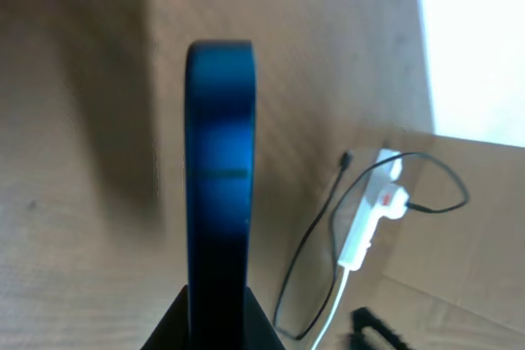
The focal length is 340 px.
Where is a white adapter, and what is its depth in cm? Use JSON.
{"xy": [385, 198], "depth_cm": 51.0}
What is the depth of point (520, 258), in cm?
73.7
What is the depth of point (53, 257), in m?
0.171
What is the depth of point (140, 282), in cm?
22.2
